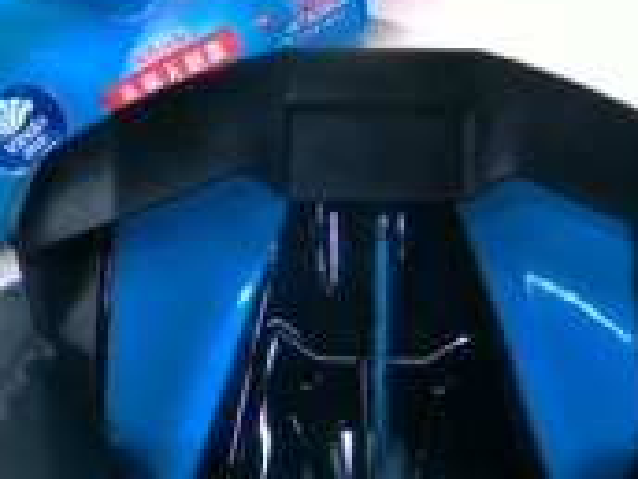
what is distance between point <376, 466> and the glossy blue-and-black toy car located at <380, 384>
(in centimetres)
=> About 0.8 centimetres, straight-line.
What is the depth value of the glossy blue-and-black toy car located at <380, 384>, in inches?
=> The depth is 3.0 inches.
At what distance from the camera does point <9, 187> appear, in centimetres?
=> 27.9 centimetres, roughly.
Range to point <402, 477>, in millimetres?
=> It's roughly 76 millimetres from the lens.
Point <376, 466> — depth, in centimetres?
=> 7.6 centimetres or so.
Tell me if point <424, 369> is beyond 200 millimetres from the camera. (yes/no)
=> No.
